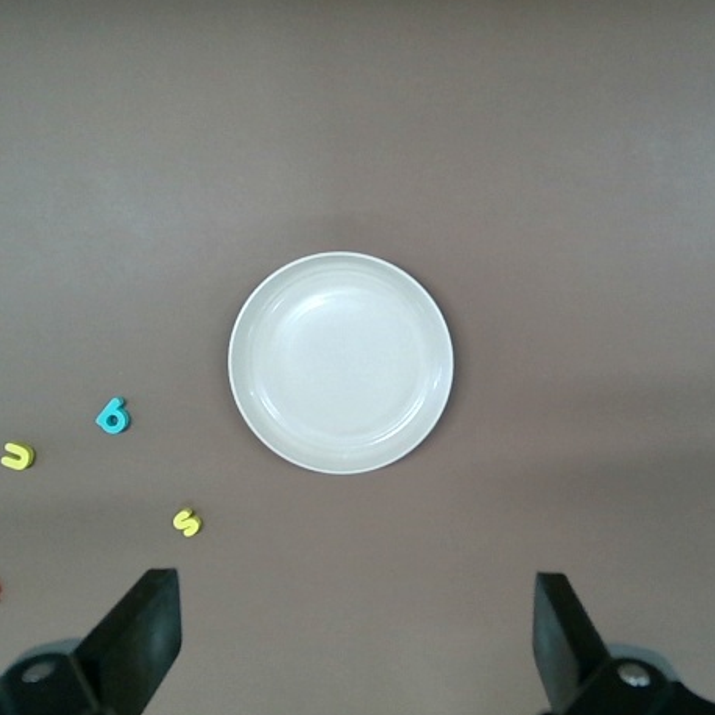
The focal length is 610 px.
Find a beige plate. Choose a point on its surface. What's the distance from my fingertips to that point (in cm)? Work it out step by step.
Where the fingertips would meet: at (362, 586), depth ≈ 16.4 cm
Beige plate: at (339, 361), depth ≈ 55.2 cm
Forward = object depth − fingertip depth = 55.2 − 16.4 = 38.8 cm
Right of the fingertips ≈ -4.6 cm
Down from the fingertips ≈ -6.4 cm
Distance = √(forward² + right² + down²) = √(38.8² + (-4.6)² + (-6.4)²) = 39.6 cm
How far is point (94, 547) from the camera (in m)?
0.59
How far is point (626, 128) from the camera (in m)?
0.53
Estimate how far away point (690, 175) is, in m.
0.53
